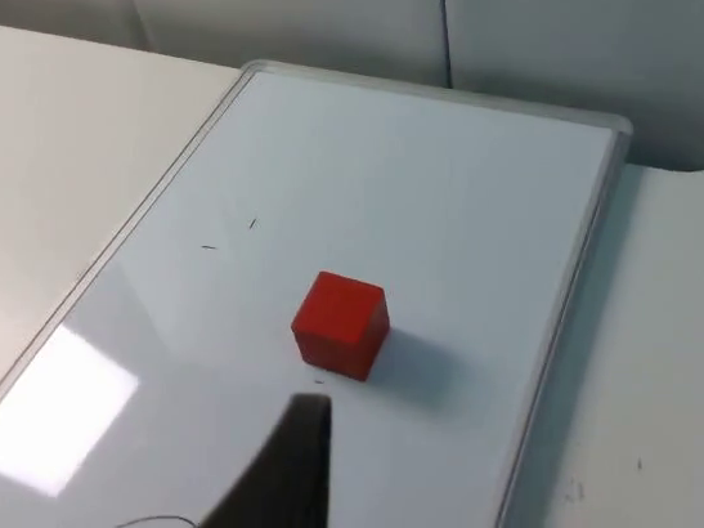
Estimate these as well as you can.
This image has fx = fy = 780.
Prompt: what is distance between the red cube seen at (342, 322) and the whiteboard seen at (454, 200)
Round it.
Response: around 18 cm

Prompt: Give me the width of the red cube, please. Round it.
Response: around 7 cm

